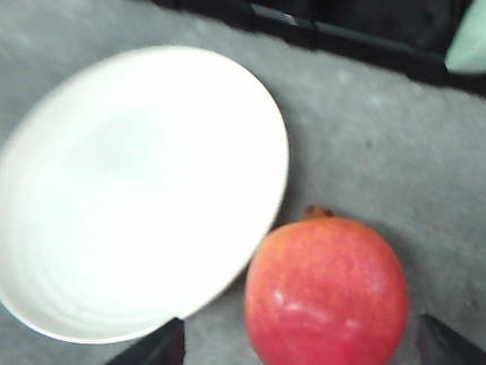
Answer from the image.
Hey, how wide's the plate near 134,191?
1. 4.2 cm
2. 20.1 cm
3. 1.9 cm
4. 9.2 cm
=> 2. 20.1 cm
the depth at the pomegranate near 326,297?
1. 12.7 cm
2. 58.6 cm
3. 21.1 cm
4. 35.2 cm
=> 3. 21.1 cm
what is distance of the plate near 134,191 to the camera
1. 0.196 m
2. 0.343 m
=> 2. 0.343 m
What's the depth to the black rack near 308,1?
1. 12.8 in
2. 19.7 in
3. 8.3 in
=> 1. 12.8 in
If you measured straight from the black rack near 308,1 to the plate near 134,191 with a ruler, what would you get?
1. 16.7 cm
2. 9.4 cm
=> 1. 16.7 cm
